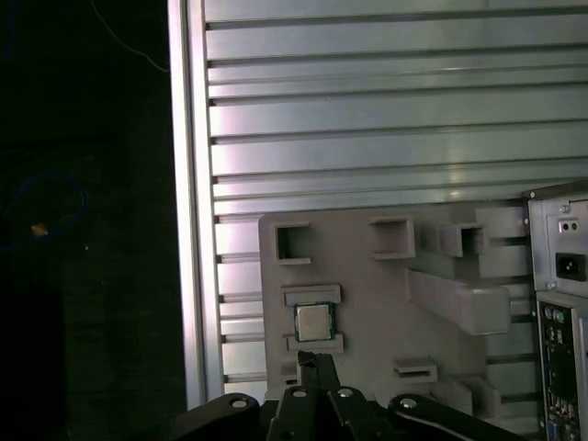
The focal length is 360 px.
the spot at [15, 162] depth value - 120 cm
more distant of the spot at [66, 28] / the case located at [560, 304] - the spot at [66, 28]
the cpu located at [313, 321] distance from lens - 34 cm
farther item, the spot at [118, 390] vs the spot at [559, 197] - the spot at [118, 390]
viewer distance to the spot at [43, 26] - 122 cm
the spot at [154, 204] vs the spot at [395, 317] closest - the spot at [395, 317]
